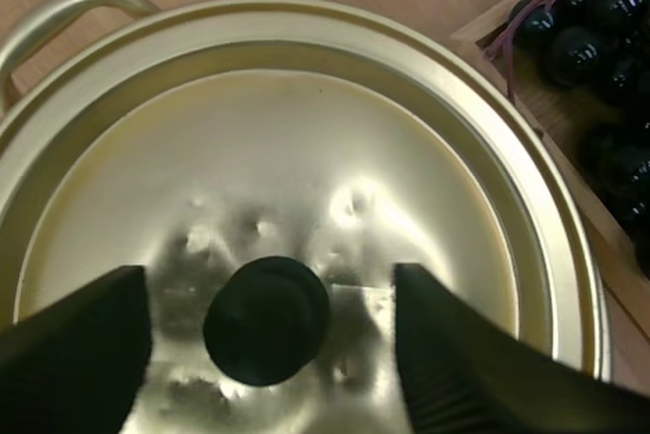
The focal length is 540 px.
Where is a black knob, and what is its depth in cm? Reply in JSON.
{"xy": [265, 327], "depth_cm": 11.5}
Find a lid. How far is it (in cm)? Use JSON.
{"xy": [222, 136], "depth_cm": 14.8}
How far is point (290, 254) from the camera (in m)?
0.14
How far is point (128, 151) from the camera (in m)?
0.15
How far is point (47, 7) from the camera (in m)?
0.14
